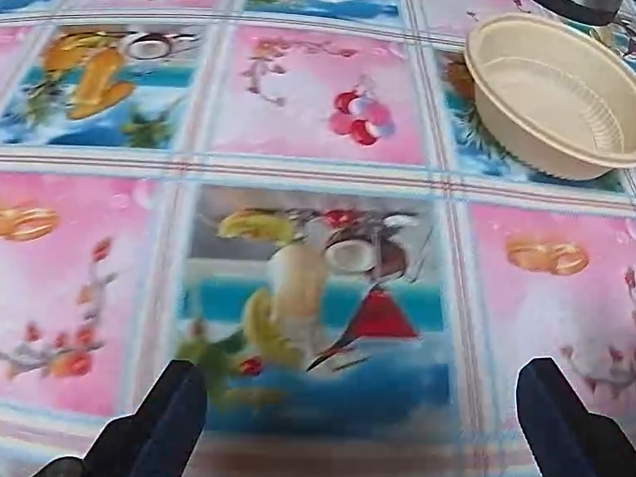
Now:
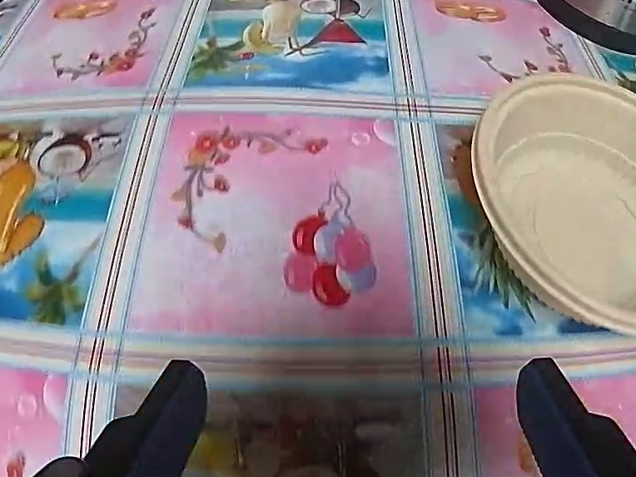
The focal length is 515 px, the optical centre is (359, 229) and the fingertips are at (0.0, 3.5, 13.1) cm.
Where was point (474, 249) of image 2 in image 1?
[465, 122]
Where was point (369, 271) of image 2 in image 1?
[390, 126]
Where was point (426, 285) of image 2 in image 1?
[431, 138]
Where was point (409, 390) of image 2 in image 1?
[423, 198]
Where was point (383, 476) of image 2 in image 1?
[407, 252]
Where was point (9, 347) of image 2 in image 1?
[104, 163]
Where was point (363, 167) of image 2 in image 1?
[383, 67]
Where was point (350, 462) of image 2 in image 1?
[382, 240]
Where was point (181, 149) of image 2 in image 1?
[245, 47]
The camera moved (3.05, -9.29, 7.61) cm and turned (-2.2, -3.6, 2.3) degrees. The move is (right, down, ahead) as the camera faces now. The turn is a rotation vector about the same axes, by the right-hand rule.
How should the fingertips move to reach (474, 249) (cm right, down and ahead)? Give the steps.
In image 1: (465, 122)
Lens distortion: small
Corrected for the turn = (465, 122) rotated by (2.2, 3.6, -2.3) degrees = (495, 94)
Disparity in y = 94 − 249 = -155 px
Pixels from centre = 94 − 229 = -135 px
Depth = (focal length × move down − pixels from centre × move ahead) / disparity = (515 × (-9.29) − (-135) × 7.61) / (-155) = (-4784.35 − (-1027.35)) / (-155) = -3757 / (-155) = 24.2 cm
Right of the camera = (x − centre x) × depth / focal length = (474 − 359) × 24.2 / 515 = 5.4 cm
Down from the camera = (y − centre y) × depth / focal length = (249 − 229) × 24.2 / 515 = 0.9 cm
From the fingertips = (right, down, depth) − fingertips = (5.4, 0.9, 24.2) − (0.0, 3.5, 13.1) = (5.4, -2.6, 11.1) cm
Between the fingers? no
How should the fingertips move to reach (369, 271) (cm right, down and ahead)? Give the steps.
In image 1: (390, 126)
Lens distortion: small
Corrected for the turn = (390, 126) rotated by (2.2, 3.6, -2.3) degrees = (418, 103)
Disparity in y = 103 − 271 = -168 px
Pixels from centre = 103 − 229 = -126 px
Depth = (focal length × move down − pixels from centre × move ahead) / disparity = (515 × (-9.29) − (-126) × 7.61) / (-168) = (-4784.35 − (-958.86)) / (-168) = -3825.49 / (-168) = 22.8 cm
Right of the camera = (x − centre x) × depth / focal length = (369 − 359) × 22.8 / 515 = 0.4 cm
Down from the camera = (y − centre y) × depth / focal length = (271 − 229) × 22.8 / 515 = 1.9 cm
From the fingertips = (right, down, depth) − fingertips = (0.4, 1.9, 22.8) − (0.0, 3.5, 13.1) = (0.4, -1.6, 9.7) cm
Between the fingers? no
